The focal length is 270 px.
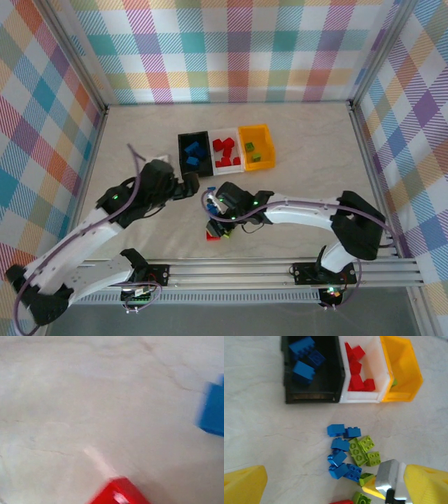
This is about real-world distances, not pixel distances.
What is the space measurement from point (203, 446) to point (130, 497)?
47mm

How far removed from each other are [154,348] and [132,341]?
0.047 ft

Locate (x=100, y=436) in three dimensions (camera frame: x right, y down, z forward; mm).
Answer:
(-7, 10, 169)

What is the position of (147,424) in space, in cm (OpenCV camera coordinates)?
(2.1, 0.2, 15.6)

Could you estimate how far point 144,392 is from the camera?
0.523ft

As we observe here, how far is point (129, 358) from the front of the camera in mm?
166

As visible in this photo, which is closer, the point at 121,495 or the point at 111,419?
the point at 121,495

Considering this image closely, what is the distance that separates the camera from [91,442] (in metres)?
0.17

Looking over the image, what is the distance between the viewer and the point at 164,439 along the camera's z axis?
0.15m

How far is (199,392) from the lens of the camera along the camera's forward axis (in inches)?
5.72

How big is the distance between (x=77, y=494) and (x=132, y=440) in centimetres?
5.0

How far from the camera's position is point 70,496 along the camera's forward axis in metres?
0.17

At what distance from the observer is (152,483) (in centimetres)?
15.0

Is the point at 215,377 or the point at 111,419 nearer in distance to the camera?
the point at 215,377

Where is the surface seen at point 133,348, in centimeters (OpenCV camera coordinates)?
(1.3, -4.2, 16.6)

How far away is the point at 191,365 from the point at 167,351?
17mm

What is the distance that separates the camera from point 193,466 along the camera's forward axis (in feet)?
0.46

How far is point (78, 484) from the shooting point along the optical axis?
0.561ft

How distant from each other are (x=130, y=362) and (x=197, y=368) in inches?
1.58

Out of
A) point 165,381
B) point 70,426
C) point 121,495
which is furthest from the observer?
point 70,426

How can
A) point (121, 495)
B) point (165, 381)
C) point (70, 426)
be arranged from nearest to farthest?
point (121, 495), point (165, 381), point (70, 426)

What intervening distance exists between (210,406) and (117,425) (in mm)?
65
